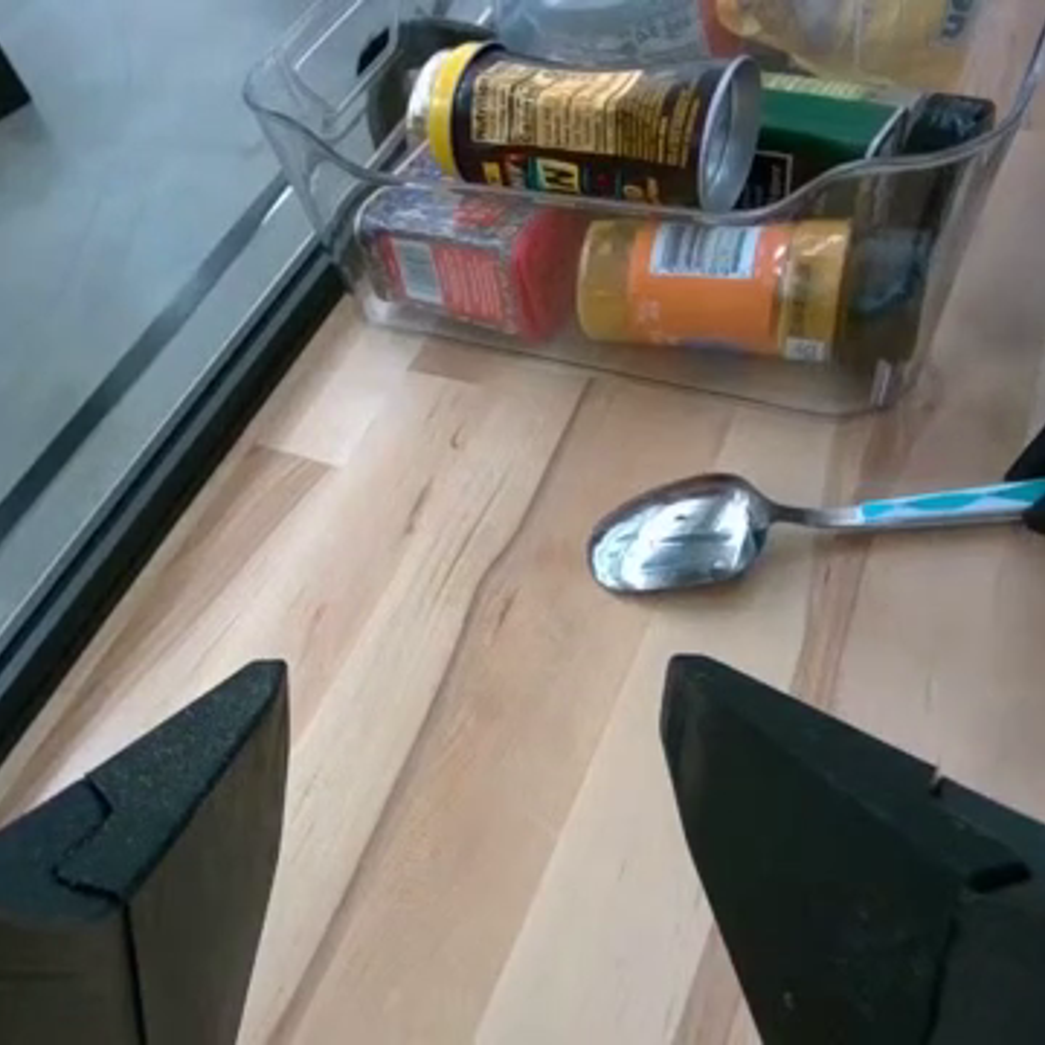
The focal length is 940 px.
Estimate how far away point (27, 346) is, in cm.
205.3
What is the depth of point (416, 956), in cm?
25.2
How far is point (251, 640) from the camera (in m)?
0.33
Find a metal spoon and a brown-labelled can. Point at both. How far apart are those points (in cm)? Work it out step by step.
Metal spoon: pixel (683, 538), depth ≈ 30.2 cm
Brown-labelled can: pixel (637, 134), depth ≈ 30.3 cm
Difference across the image ≈ 13.1 cm
Depth difference = 30.3 - 30.2 = 0.1 cm
Distance = sqrt(difference across the image^2 + depth difference^2) = sqrt(13.1^2 + 0.1^2) = 13.1 cm
